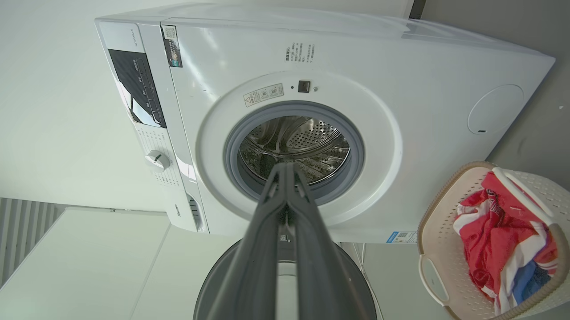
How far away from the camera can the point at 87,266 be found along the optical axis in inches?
49.83

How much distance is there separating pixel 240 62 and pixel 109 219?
5.870 feet

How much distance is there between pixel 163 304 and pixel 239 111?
49.17 inches

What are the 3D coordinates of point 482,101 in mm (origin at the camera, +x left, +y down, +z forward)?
(-393, -107, 419)

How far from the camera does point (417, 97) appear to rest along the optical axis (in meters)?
0.41

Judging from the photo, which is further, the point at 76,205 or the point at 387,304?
the point at 76,205

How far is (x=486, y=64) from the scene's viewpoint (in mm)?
377

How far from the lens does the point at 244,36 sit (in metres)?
0.35

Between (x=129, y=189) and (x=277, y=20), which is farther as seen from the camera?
(x=129, y=189)

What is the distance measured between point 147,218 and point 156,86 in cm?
151.7

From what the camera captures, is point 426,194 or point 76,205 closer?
point 426,194

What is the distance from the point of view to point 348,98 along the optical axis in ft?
1.43

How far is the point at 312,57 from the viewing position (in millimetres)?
372

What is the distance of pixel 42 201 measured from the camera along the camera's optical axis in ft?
5.53

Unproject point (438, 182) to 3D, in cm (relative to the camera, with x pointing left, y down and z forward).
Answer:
(-39.6, 7.0, 55.2)

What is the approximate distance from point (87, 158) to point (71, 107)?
0.36m

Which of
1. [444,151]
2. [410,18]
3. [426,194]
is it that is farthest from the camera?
[410,18]

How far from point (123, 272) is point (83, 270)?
0.24 metres

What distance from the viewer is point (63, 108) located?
3.682ft

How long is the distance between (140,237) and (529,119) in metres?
1.91

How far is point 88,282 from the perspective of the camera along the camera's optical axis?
1191 millimetres

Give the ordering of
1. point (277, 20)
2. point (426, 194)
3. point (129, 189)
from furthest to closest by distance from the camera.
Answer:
point (129, 189), point (426, 194), point (277, 20)

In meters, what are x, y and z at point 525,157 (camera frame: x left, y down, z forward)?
(-0.517, 0.004, 0.444)
